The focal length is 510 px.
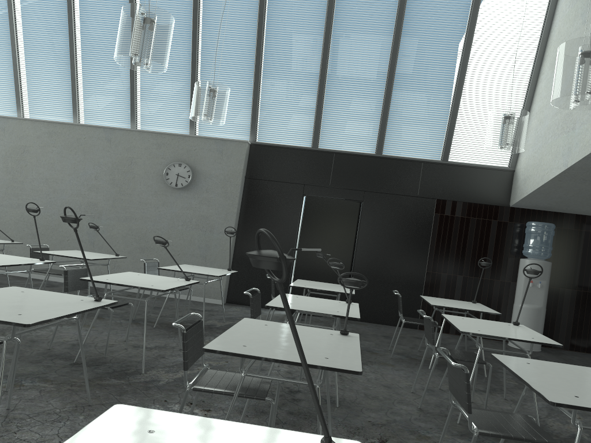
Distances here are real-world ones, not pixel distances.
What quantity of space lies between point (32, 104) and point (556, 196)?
8.14 metres

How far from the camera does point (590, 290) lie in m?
7.40

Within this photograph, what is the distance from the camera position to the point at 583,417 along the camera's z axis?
4.18 meters

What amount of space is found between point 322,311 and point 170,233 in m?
4.65

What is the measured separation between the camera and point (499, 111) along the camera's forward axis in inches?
190

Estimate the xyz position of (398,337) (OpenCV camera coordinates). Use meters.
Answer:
(1.11, 1.24, 5.50)

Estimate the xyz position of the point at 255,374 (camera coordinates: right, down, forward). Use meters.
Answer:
(-0.18, 0.71, 2.36)

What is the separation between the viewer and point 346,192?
25.8ft

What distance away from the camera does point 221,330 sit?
5.89 metres

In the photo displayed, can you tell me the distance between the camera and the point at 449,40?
23.9ft

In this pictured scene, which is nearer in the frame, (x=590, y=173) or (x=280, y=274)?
(x=590, y=173)

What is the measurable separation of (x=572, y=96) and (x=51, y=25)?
7662 mm

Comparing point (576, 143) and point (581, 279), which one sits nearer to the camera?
point (576, 143)

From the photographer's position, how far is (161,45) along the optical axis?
3539 millimetres

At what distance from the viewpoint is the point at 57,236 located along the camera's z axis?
8.11 meters

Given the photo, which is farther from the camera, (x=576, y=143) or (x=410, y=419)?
(x=576, y=143)

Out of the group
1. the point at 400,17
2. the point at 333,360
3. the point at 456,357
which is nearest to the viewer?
the point at 333,360

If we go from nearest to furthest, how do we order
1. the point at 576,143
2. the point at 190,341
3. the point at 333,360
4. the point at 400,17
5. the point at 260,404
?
1. the point at 333,360
2. the point at 190,341
3. the point at 260,404
4. the point at 576,143
5. the point at 400,17

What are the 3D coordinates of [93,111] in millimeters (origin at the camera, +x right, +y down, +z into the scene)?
(-3277, -1796, 8316)

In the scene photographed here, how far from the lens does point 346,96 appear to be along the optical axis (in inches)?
303

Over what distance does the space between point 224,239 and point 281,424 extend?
4.79m

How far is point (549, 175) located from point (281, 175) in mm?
3751

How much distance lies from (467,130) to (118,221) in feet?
18.0
